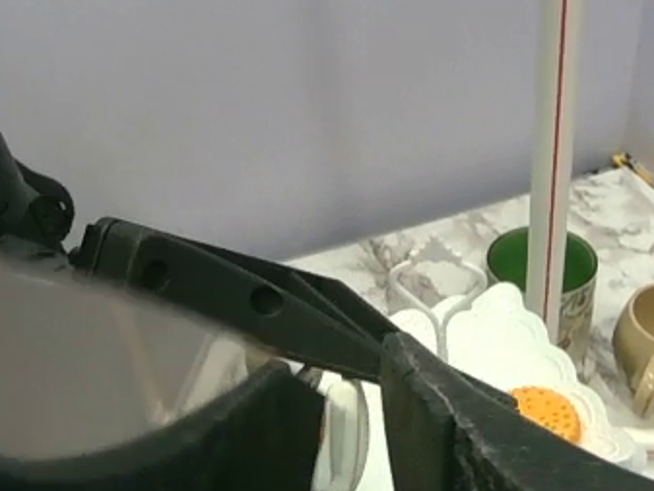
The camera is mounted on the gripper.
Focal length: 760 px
proximity winner pixel 239,185 vs pixel 550,361:
pixel 550,361
camera range to pixel 488,32:
909 mm
deeper object, pixel 528,167 vs pixel 521,249:
pixel 528,167
camera-to-pixel 598,379 distance:
761 mm
